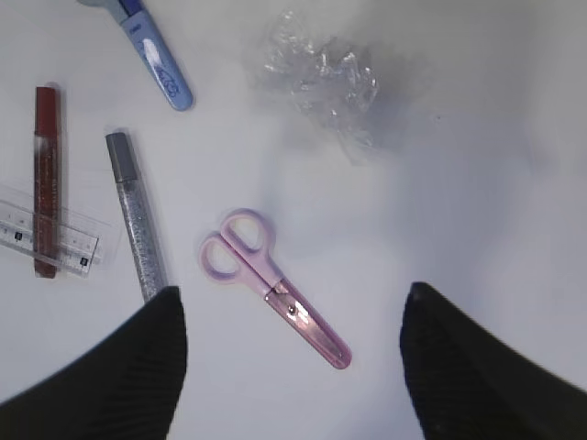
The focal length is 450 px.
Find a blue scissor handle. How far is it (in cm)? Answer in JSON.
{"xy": [141, 29], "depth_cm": 29.3}
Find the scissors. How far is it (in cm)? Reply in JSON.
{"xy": [258, 272], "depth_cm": 29.5}
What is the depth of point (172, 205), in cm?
30.5
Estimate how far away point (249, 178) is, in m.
0.296
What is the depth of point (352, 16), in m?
0.281
